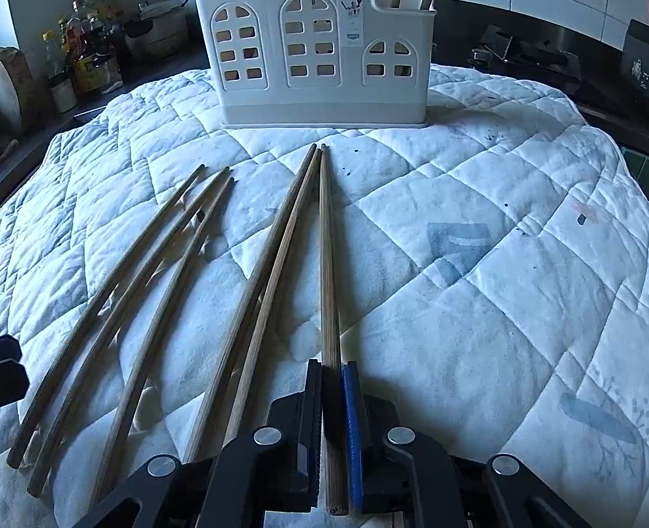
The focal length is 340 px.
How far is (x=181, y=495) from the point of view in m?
0.059

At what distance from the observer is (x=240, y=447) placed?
0.072 m

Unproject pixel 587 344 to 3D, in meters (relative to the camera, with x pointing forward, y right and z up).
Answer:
(0.126, 0.128, -0.037)

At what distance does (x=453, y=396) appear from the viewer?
12.0 centimetres

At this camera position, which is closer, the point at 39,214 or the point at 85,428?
the point at 85,428

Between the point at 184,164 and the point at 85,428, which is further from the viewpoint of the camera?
the point at 184,164

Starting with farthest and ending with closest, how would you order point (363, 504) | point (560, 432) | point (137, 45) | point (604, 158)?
point (137, 45) > point (604, 158) > point (560, 432) > point (363, 504)

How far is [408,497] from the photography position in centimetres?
6.1

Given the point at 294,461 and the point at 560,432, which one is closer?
the point at 294,461

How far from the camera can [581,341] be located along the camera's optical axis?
12.8 centimetres

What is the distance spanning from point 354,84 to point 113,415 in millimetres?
276

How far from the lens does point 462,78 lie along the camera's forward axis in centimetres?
37.9

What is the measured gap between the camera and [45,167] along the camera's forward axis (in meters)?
0.334

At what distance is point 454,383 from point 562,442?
0.183ft

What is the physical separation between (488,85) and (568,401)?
16.09 inches

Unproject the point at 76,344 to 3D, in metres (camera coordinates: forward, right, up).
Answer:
(0.141, -0.131, -0.040)

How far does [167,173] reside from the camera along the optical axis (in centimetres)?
25.0

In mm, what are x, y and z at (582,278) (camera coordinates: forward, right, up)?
(153, 146, -6)

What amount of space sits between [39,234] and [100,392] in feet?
0.639

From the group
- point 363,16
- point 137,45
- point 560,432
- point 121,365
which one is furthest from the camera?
point 137,45

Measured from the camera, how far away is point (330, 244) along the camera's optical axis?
17.4 cm

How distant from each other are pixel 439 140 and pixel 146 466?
0.920ft

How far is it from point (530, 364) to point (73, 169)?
43.9cm
